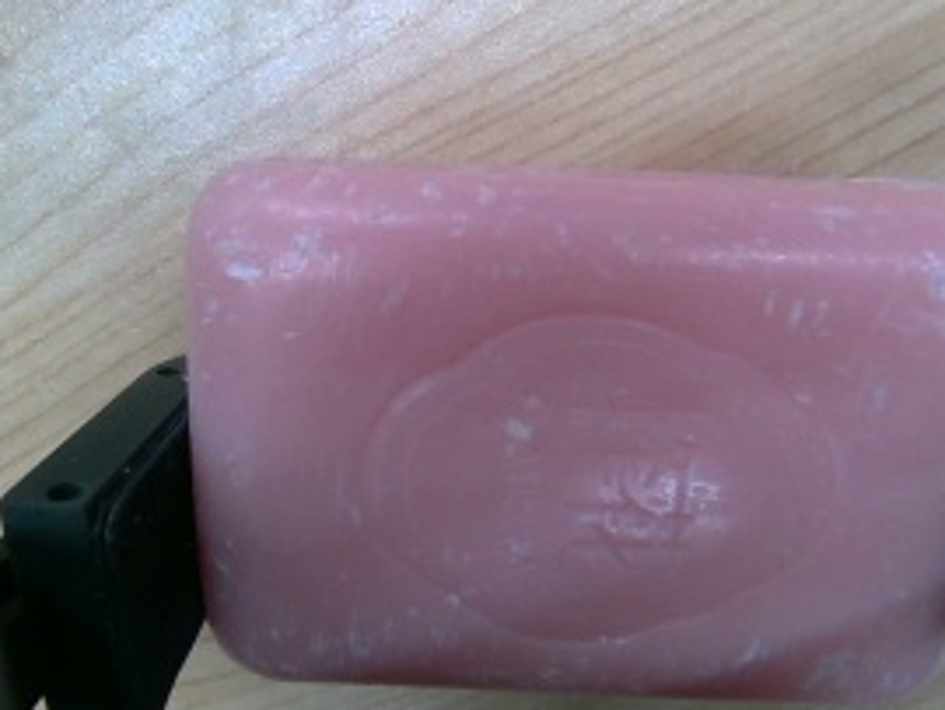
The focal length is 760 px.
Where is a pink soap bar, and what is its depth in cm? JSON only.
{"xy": [603, 403], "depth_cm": 6.4}
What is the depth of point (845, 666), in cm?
7.2
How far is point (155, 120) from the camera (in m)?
0.09
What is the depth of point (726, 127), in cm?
8.8
